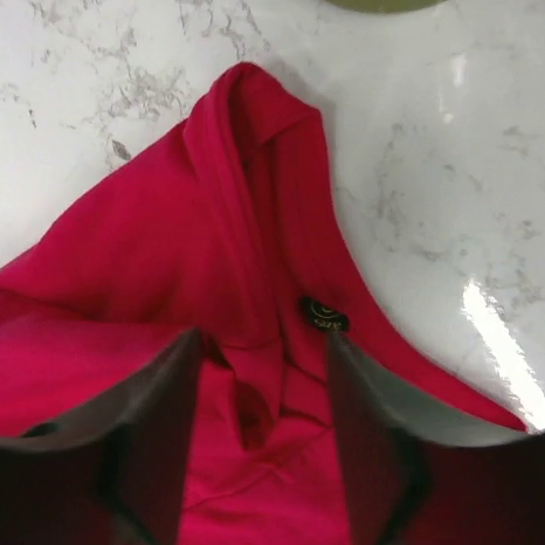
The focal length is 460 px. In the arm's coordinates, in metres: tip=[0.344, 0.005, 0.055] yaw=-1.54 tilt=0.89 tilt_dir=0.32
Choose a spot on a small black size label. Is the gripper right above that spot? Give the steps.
Small black size label: pixel (324, 314)
Spot straight below the gripper: (286, 330)
Gap right in the picture ≈ 0.014 m
Gap up in the picture ≈ 0.007 m
Picture right, in the arm's axes = (cos(yaw), sin(yaw)) = (cos(-1.54), sin(-1.54)) = (0.031, -1.000)
Picture up, in the arm's axes = (-sin(yaw), cos(yaw)) = (1.000, 0.031)
Move = gap right · picture right + gap up · picture up = 0.014 · (0.031, -1.000) + 0.007 · (1.000, 0.031) = (0.007, -0.014) m
Target = tip + move = (0.344, 0.005) + (0.007, -0.014) = (0.351, -0.009) m
Distance to move = √(0.007² + (-0.014)²) = 0.016 m
Lined up (within 0.02 m)? 0.016 < 0.02, so yes
